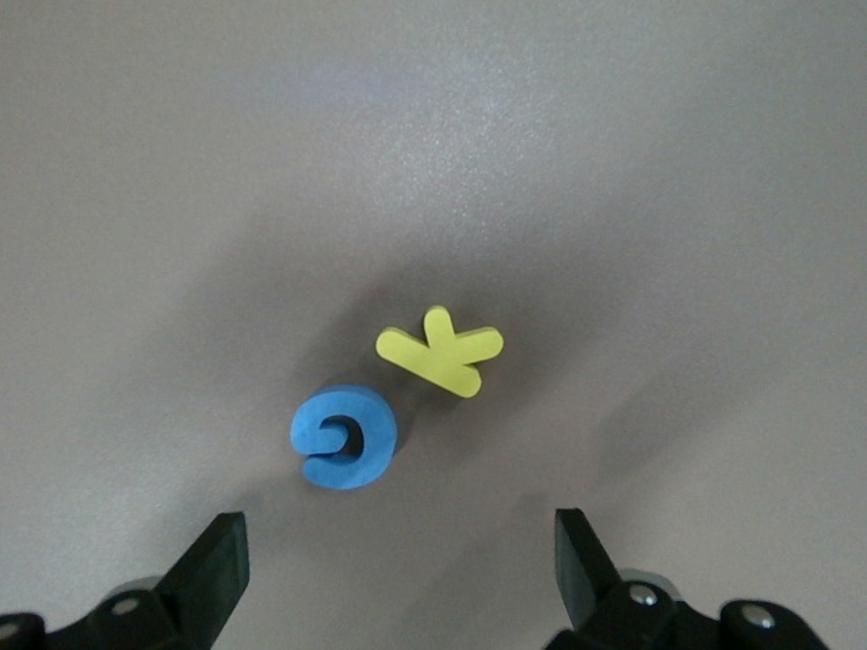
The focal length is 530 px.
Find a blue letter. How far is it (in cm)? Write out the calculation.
Pixel: (317, 434)
Opposite edges: (327, 387), (363, 484)
Size in pixels = sqrt((363 - 327)^2 + (484 - 387)^2) = 103 px
True size: about 3.2 cm
Depth = focal length * true size / size in pixels = 530 * 3.2 / 103 = 16.5 cm
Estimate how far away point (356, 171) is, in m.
0.15
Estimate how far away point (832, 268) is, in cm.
15.6
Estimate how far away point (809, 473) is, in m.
0.17
